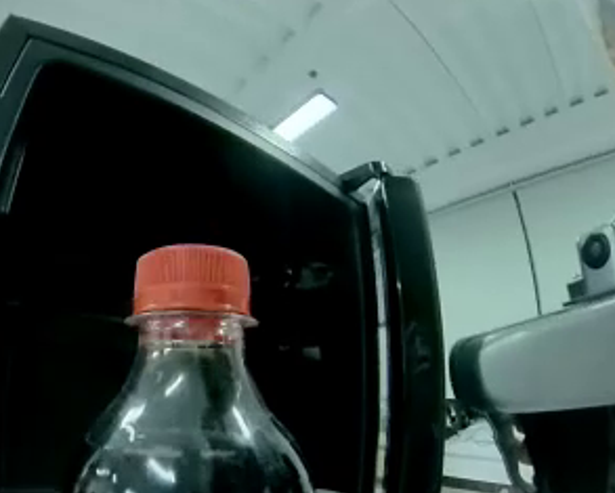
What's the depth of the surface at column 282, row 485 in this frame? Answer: 0.07 meters
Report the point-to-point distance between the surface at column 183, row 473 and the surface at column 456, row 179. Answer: 3.39 meters
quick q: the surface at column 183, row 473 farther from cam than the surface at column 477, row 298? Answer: no
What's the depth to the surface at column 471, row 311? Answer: 2.83 meters
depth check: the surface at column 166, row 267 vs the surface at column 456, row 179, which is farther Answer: the surface at column 456, row 179
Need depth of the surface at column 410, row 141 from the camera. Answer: 2.89 meters
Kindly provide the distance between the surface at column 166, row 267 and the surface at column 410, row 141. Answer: 3.09 meters
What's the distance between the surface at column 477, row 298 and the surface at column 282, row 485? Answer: 3.16 meters
